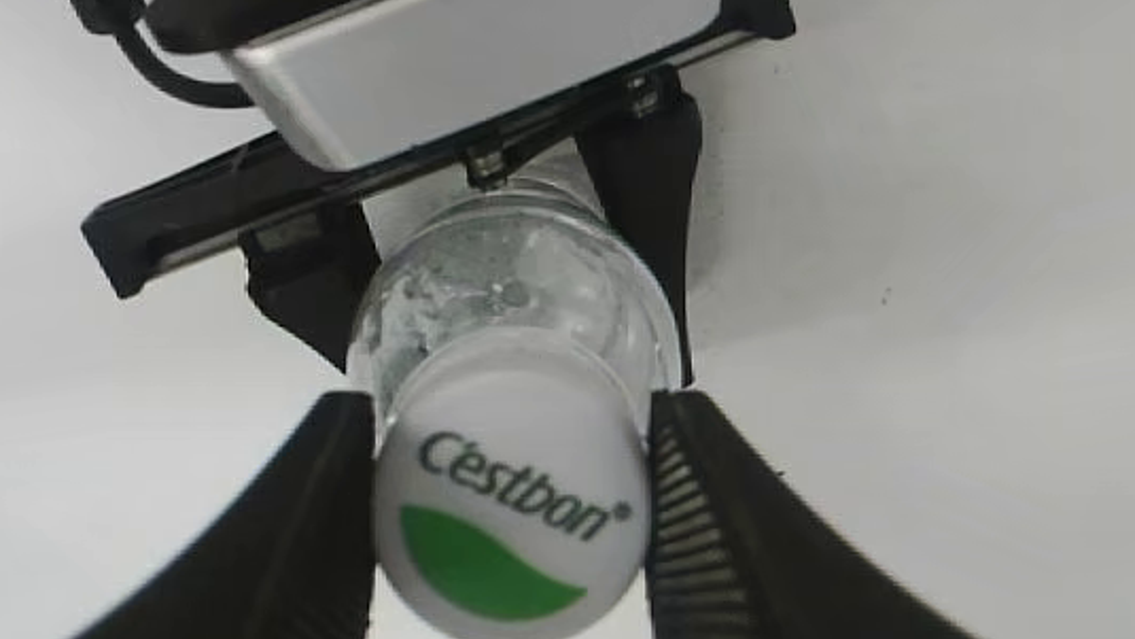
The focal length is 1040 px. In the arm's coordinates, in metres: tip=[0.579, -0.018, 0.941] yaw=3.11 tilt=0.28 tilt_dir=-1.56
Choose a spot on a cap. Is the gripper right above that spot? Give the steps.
Cap: pixel (503, 514)
Going straight down, the gripper lands at: (515, 470)
Gap right in the image ≈ -0.001 m
Gap up in the image ≈ 0.001 m
Image right, in the arm's axes = (cos(yaw), sin(yaw)) = (cos(3.11), sin(3.11)) = (-1.000, 0.032)
Image up, in the arm's axes = (-sin(yaw), cos(yaw)) = (-0.032, -1.000)
Move = gap right × image right + gap up × image up = -0.001 × (-1.000, 0.032) + 0.001 × (-0.032, -1.000) = (0.001, -0.001) m
Target = tip + move = (0.579, -0.018) + (0.001, -0.001) = (0.580, -0.019) m
Length of the move = √(0.001² + (-0.001)²) = 0.001 m
Lined up (within 0.02 m)? 0.001 < 0.02, so yes
